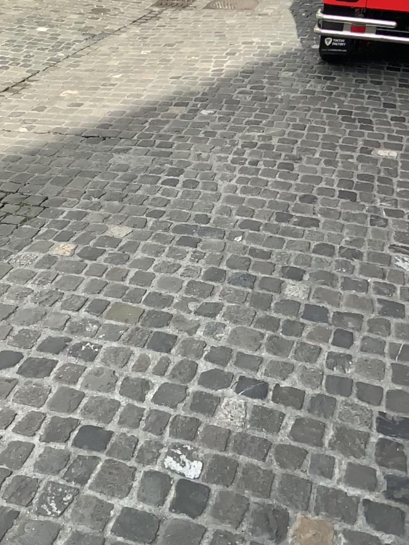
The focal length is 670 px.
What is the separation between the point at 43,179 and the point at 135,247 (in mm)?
878

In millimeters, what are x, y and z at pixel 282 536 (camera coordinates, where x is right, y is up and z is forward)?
(190, -643, 1654)

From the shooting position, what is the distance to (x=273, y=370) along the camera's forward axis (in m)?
2.15

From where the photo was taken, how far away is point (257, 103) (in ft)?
13.8

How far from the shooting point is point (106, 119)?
4.04 meters

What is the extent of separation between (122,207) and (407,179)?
144cm

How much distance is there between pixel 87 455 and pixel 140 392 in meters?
0.27

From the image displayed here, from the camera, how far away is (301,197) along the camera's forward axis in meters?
3.14

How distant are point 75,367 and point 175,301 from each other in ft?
1.54

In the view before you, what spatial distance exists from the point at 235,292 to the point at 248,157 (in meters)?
1.24

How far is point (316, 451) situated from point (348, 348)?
472mm

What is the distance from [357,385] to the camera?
2.10m

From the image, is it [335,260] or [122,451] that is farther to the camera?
[335,260]

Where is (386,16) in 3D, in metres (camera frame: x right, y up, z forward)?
(1.14, 1.61, 4.10)

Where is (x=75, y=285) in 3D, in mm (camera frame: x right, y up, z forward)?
(-490, -49, 2531)

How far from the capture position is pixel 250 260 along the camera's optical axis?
2.67 m

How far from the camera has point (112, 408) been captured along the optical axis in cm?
200

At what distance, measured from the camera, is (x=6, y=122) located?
13.3 ft

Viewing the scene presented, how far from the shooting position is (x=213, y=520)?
1687 mm
